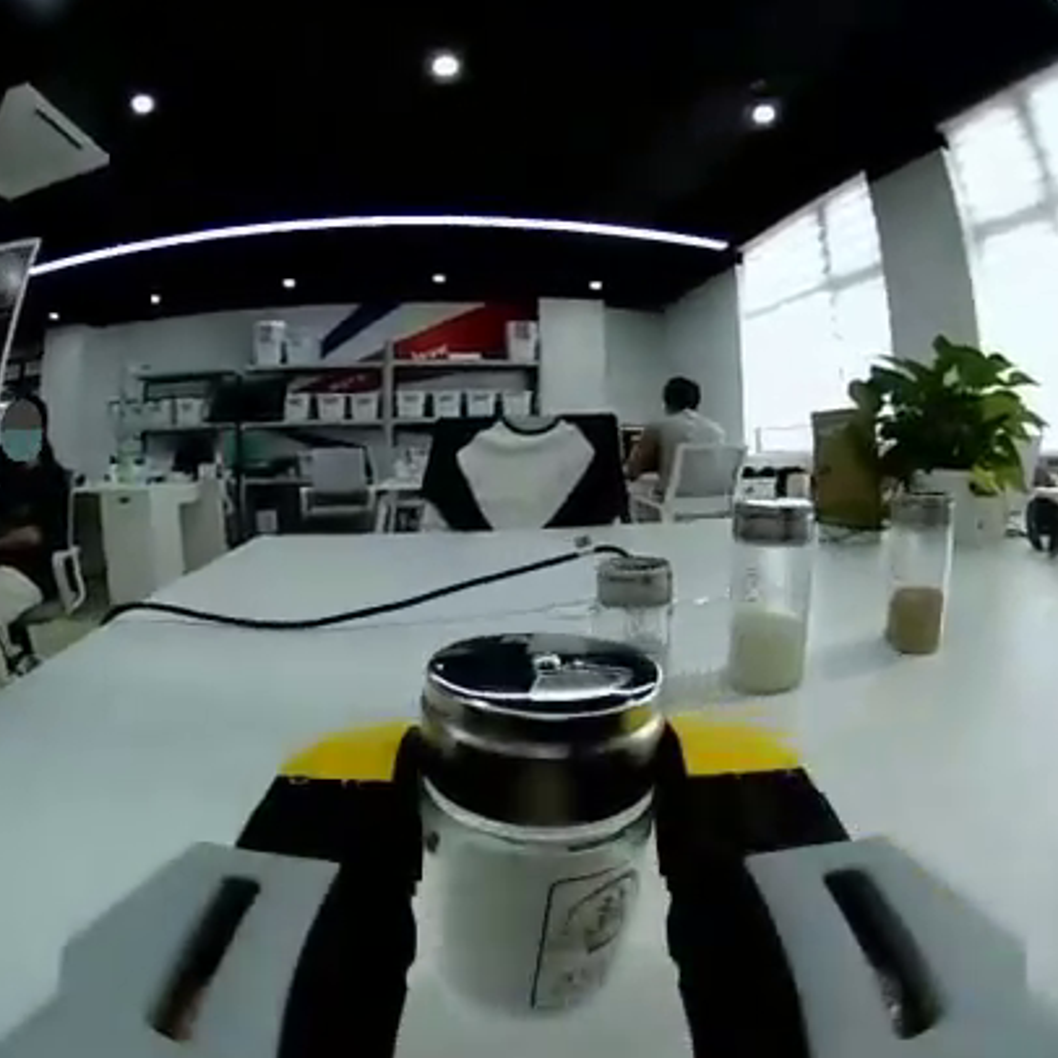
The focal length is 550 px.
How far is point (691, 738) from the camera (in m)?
0.094
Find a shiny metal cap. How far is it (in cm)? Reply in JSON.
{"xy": [540, 723], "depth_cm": 8.3}
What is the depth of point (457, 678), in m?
0.093
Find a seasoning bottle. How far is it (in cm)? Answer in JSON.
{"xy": [772, 527], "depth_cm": 31.1}
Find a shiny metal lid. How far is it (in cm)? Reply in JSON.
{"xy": [626, 579], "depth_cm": 30.0}
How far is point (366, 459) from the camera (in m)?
4.417
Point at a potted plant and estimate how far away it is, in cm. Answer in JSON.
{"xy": [947, 423], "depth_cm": 74.2}
